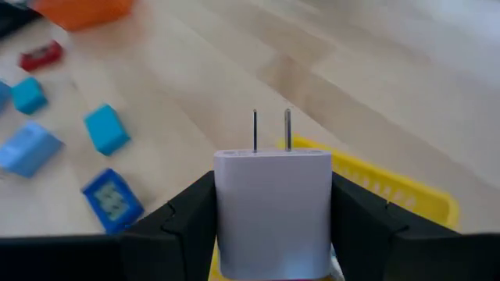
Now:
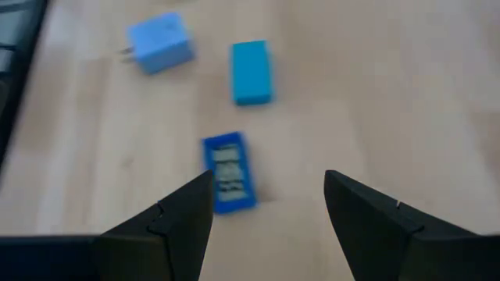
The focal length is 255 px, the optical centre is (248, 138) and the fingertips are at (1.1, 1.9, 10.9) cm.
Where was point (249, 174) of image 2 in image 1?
[130, 191]
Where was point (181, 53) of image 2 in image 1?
[50, 145]
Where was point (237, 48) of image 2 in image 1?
[88, 118]
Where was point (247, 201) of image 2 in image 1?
[132, 210]
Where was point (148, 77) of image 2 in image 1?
[29, 178]
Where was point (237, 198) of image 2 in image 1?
[123, 212]
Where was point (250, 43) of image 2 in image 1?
[98, 110]
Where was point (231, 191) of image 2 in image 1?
[116, 211]
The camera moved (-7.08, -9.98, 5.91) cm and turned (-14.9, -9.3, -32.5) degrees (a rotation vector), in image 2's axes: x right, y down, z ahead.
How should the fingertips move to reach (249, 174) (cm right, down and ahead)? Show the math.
In image 1: (130, 191)
Lens distortion: small
Corrected for the turn = (130, 191) rotated by (14.9, 9.3, 32.5) degrees = (183, 69)
Shift in y = 69 − 174 = -105 px
Pixels from centre = 69 − 138 = -69 px
Depth = (focal length × move down − pixels from centre × move ahead) / shift = (255 × (-9.98) − (-69) × 5.91) / (-105) = (-2544.9 − (-407.79)) / (-105) = -2137.11 / (-105) = 20.4 cm
Right of the camera = (x − centre x) × depth / focal length = (249 − 248) × 20.4 / 255 = 0.1 cm
Down from the camera = (y − centre y) × depth / focal length = (174 − 138) × 20.4 / 255 = 2.9 cm
From the fingertips = (right, down, depth) − fingertips = (0.1, 2.9, 20.4) − (1.1, 1.9, 10.9) = (-1.0, 1.0, 9.5) cm
Between the fingers? no
